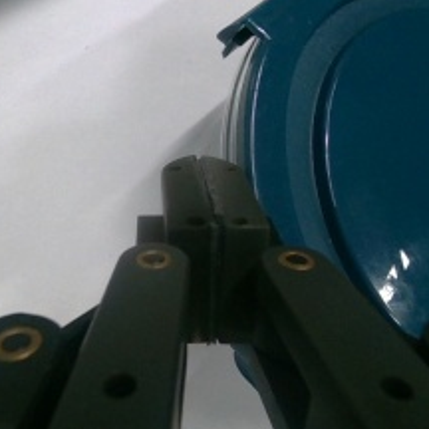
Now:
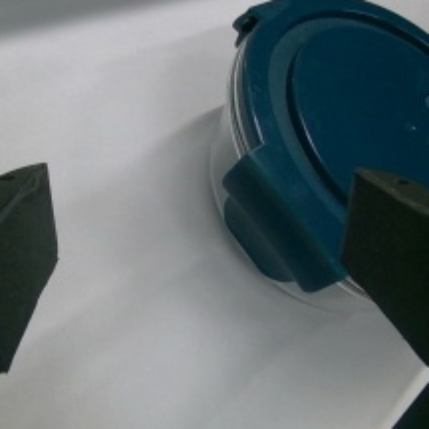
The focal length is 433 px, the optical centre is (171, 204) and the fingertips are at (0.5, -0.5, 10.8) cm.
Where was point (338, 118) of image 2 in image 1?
[392, 189]
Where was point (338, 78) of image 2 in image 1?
[388, 112]
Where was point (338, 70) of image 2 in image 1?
[387, 97]
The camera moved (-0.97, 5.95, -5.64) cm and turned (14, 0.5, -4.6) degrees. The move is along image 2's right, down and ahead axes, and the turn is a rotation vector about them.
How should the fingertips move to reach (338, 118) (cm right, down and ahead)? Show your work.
Match in image 1: (392, 189)
Lens distortion: small
Without the rotation = (392, 189) rotated by (-14, -0.5, 4.6) degrees = (389, 314)
Parallax in y = 314 - 118 = 196 px
Pixels from centre = 314 - 204 = 110 px
Depth = (focal length · move down - pixels from centre · move ahead) / parallax = (433 · 5.95 - 110 · (-5.64)) / 196 = (2576.35 - (-620.4)) / 196 = 3196.75 / 196 = 16.3 cm
Right of the camera = (x - centre x) · depth / focal length = (338 - 171) · 16.3 / 433 = 6.3 cm
Down from the camera = (y - centre y) · depth / focal length = (118 - 204) · 16.3 / 433 = -3.2 cm
Offset = (right, down, depth) - fingertips = (6.3, -3.2, 16.3) - (0.5, -0.5, 10.8) = (5.8, -2.7, 5.5) cm
Between the fingers? no
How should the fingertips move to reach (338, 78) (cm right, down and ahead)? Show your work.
Match in image 1: (388, 112)
Lens distortion: small
Without the rotation = (388, 112) rotated by (-14, -0.5, 4.6) degrees = (382, 236)
Parallax in y = 236 - 78 = 158 px
Pixels from centre = 236 - 204 = 32 px
Depth = (focal length · move down - pixels from centre · move ahead) / parallax = (433 · 5.95 - 32 · (-5.64)) / 158 = (2576.35 - (-180.48)) / 158 = 2756.83 / 158 = 17.4 cm
Right of the camera = (x - centre x) · depth / focal length = (338 - 171) · 17.4 / 433 = 6.7 cm
Down from the camera = (y - centre y) · depth / focal length = (78 - 204) · 17.4 / 433 = -5.1 cm
Offset = (right, down, depth) - fingertips = (6.7, -5.1, 17.4) - (0.5, -0.5, 10.8) = (6.2, -4.6, 6.6) cm
Between the fingers? no
